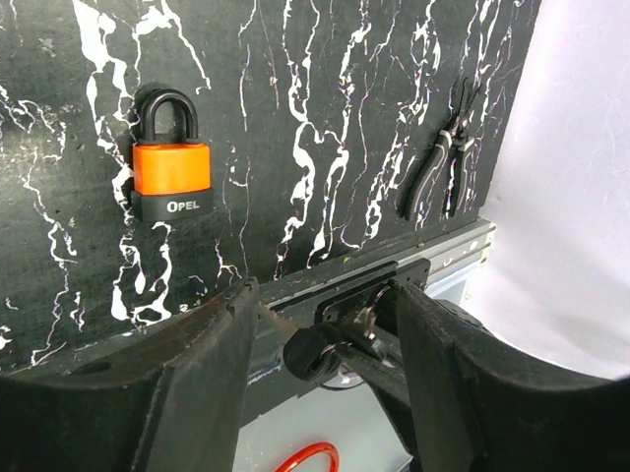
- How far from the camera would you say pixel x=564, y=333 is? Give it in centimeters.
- 62.4 cm
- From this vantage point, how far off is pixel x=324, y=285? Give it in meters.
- 0.422 m
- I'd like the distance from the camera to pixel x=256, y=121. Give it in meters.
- 0.293 m
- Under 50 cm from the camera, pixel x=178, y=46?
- Yes
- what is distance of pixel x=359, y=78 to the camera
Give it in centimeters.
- 34.7 cm
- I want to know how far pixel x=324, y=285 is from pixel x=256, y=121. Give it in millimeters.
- 188 mm
